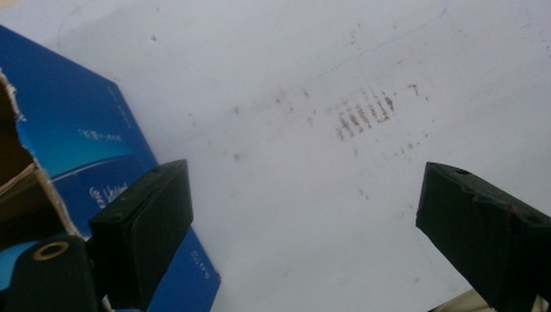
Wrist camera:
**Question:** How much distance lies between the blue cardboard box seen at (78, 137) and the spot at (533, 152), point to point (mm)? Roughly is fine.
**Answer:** Approximately 455 mm.

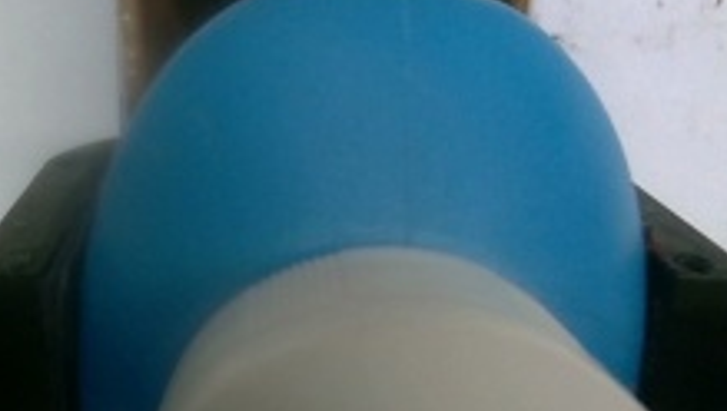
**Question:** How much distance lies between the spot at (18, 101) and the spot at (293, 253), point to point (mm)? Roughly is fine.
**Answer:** Approximately 309 mm.

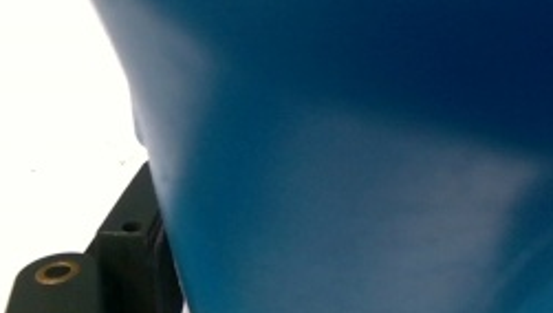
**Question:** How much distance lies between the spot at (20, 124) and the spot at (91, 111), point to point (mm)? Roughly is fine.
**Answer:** Approximately 33 mm.

